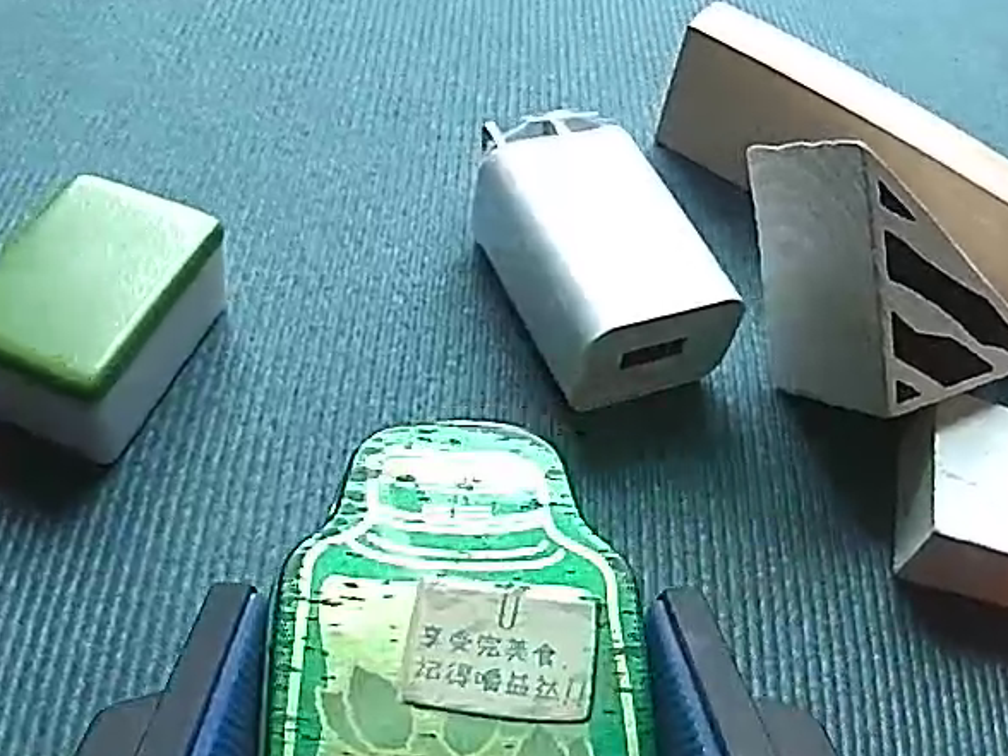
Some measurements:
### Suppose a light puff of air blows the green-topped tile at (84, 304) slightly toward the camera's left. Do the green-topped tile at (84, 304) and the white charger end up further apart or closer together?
further apart

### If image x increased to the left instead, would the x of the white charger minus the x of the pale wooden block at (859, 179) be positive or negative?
positive

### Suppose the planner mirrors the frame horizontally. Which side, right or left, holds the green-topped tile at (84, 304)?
right

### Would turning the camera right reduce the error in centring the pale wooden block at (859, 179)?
yes

